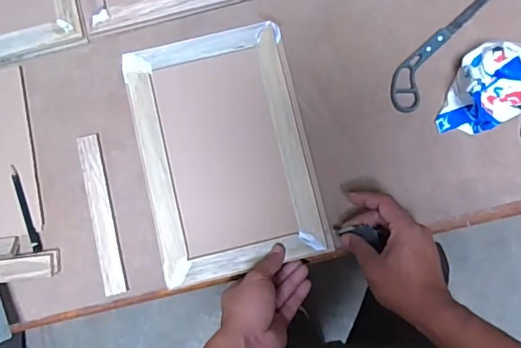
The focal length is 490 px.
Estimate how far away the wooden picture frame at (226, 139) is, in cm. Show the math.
Opposite edges: (192, 37), (245, 270)
Physical span across the line of sight ≈ 29.6 cm
Apparent span = √((245 - 192)² + (270 - 37)²) = 239 px
Depth = focal length · physical span / apparent span = 490 · 29.6 / 239 = 60.7 cm
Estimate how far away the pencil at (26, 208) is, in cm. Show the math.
Opposite edges: (11, 166), (39, 252)
Physical span across the line of sight ≈ 11.1 cm
Apparent span = √((39 - 11)² + (252 - 166)²) = 90 px
Depth = focal length · physical span / apparent span = 490 · 11.1 / 90 = 60.4 cm
